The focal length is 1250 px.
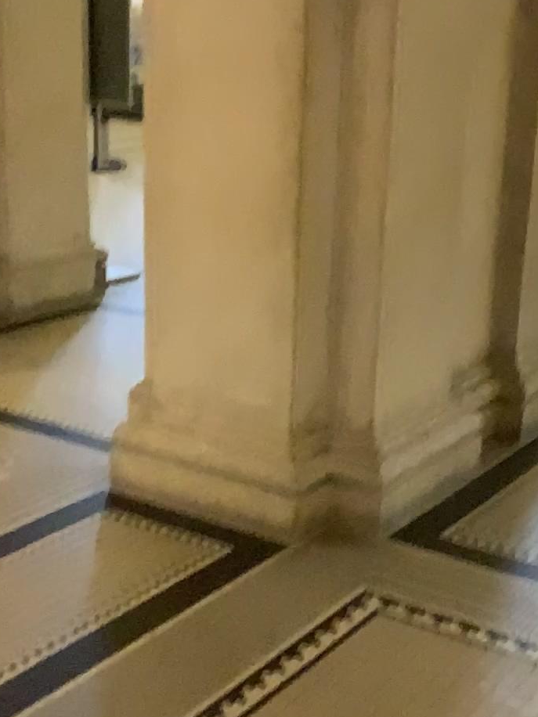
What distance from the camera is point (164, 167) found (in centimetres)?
379

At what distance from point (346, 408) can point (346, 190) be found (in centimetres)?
65

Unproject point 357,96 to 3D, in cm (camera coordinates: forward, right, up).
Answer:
(358, 26, 75)

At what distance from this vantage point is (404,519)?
12.4 ft

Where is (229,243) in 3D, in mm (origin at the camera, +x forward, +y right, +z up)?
(3724, -119, 342)

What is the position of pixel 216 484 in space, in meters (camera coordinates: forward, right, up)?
(3.76, -0.16, -0.38)

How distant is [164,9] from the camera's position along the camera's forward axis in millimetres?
3646

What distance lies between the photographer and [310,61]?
3546 mm

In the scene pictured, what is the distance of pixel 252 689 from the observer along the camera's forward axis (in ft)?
9.34

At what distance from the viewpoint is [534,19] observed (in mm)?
4287

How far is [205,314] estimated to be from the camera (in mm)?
3837

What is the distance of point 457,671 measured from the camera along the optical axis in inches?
116

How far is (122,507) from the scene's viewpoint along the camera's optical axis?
12.6 ft
